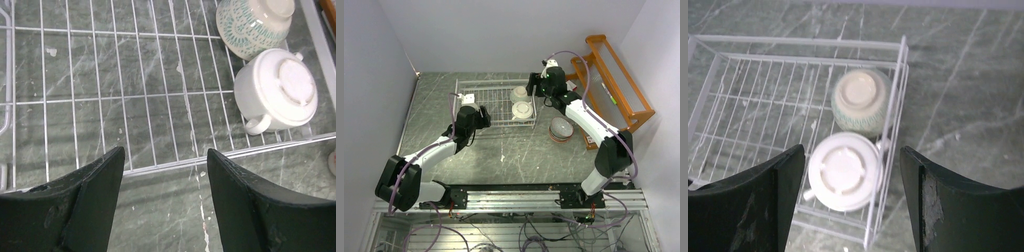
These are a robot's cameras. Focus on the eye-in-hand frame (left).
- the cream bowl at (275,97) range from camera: 239 millimetres
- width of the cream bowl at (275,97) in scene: 103 millimetres
